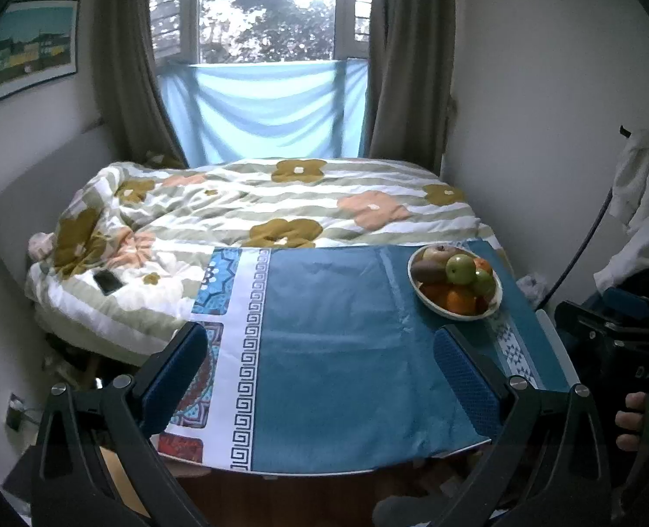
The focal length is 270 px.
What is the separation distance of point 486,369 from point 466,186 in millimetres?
1524

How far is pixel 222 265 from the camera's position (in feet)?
1.688

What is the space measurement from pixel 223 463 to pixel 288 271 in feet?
1.178

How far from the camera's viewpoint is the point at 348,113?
151.7 centimetres

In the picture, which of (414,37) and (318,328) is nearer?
(318,328)

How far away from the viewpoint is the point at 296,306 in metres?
0.450

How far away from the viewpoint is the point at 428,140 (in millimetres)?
1477

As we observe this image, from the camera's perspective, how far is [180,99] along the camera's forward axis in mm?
1275

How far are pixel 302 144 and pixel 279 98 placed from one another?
1.133 ft

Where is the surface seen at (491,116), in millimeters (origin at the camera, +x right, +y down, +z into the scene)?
(834, -712, 986)

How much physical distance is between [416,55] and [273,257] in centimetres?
143.8

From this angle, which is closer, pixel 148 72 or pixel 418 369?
pixel 418 369

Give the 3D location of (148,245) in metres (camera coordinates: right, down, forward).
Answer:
(-0.666, -0.061, 0.855)

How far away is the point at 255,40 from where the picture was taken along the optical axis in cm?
114.0

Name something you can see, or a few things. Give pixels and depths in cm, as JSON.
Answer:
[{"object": "flowered striped quilt", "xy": [279, 208], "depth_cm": 103.4}, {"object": "cream bowl", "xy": [436, 306], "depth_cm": 41.1}, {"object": "blue-clothed table", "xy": [336, 352], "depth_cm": 38.4}]

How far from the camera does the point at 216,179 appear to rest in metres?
1.188

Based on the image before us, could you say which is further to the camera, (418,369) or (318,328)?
(318,328)

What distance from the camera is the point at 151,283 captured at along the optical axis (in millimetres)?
703
